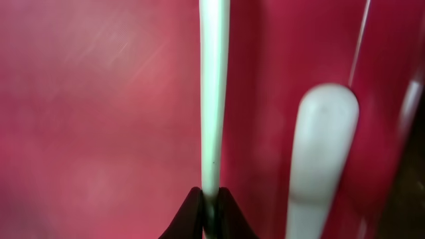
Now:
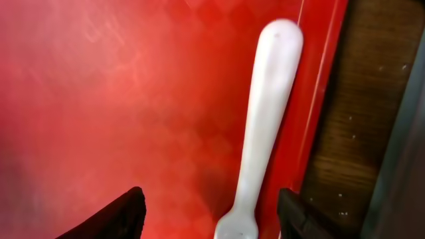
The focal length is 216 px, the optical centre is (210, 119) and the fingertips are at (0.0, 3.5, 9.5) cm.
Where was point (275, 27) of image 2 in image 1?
[321, 98]
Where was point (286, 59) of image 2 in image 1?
[336, 137]
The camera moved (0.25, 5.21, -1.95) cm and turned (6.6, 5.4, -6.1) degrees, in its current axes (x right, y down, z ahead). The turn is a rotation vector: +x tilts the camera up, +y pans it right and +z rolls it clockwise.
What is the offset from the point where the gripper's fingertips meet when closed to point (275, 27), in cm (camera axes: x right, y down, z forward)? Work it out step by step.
In image 1: (321, 98)
Lens distortion: small
Without the rotation = (321, 98) rotated by (-6.6, -5.4, 6.1) degrees = (296, 134)
Disparity in y = 134 − 27 = 107 px
Pixels from centre = 134 − 119 = 15 px
Depth = (focal length × move down − pixels from centre × move ahead) / disparity = (216 × 5.21 − 15 × (-1.95)) / 107 = (1125.36 − (-29.25)) / 107 = 1154.61 / 107 = 10.8 cm
Right of the camera = (x − centre x) × depth / focal length = (275 − 210) × 10.8 / 216 = 3.2 cm
Down from the camera = (y − centre y) × depth / focal length = (27 − 119) × 10.8 / 216 = -4.6 cm
Offset = (right, down, depth) − fingertips = (3.2, -4.6, 10.8) − (0.0, 3.5, 9.5) = (3.2, -8.1, 1.3) cm
Between the fingers? no
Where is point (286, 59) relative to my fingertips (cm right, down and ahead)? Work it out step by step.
In image 1: (336, 137)
Lens distortion: small
Without the rotation = (336, 137) rotated by (-6.6, -5.4, 6.1) degrees = (308, 173)
Disparity in y = 173 − 59 = 114 px
Pixels from centre = 173 − 119 = 54 px
Depth = (focal length × move down − pixels from centre × move ahead) / disparity = (216 × 5.21 − 54 × (-1.95)) / 114 = (1125.36 − (-105.3)) / 114 = 1230.66 / 114 = 10.8 cm
Right of the camera = (x − centre x) × depth / focal length = (286 − 210) × 10.8 / 216 = 3.8 cm
Down from the camera = (y − centre y) × depth / focal length = (59 − 119) × 10.8 / 216 = -3.0 cm
Offset = (right, down, depth) − fingertips = (3.8, -3.0, 10.8) − (0.0, 3.5, 9.5) = (3.8, -6.5, 1.3) cm
Between the fingers? no
